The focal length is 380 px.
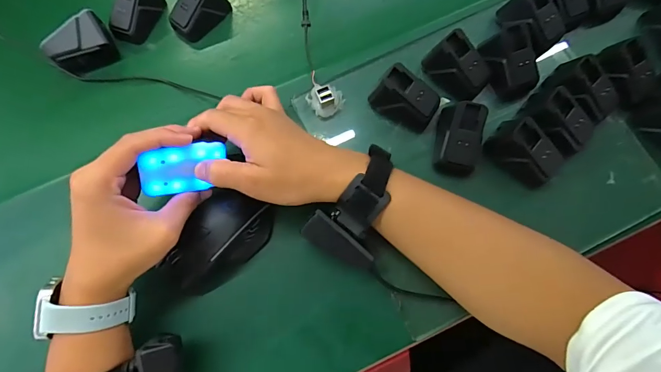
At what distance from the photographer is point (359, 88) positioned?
1.338 ft

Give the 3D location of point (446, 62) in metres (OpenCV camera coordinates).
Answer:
(0.116, -0.124, 0.378)

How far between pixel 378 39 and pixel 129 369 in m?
0.40

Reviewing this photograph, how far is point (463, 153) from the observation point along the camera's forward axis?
0.36 meters

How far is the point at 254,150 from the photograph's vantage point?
0.996 feet

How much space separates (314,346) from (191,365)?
4.57 inches

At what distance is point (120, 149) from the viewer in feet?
0.91

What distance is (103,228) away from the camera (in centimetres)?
27.8

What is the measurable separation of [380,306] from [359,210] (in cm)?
10.4

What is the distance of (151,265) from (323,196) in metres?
0.15

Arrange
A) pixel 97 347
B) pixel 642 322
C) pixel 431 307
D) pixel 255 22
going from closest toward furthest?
pixel 642 322 → pixel 97 347 → pixel 431 307 → pixel 255 22

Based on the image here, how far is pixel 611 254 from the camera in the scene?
630 millimetres

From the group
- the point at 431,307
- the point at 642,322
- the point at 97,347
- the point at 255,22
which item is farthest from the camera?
the point at 255,22

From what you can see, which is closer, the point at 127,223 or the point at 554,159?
the point at 127,223

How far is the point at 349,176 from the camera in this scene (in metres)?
0.31

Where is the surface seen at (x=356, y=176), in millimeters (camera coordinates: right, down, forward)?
(21, -8, 313)

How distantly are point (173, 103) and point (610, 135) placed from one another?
46.8 cm

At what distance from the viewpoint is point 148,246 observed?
293mm

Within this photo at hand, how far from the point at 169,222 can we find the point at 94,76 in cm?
24.1

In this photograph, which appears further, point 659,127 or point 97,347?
point 659,127

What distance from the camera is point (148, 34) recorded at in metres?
0.45

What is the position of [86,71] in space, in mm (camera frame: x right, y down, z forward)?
(-278, -130, 428)
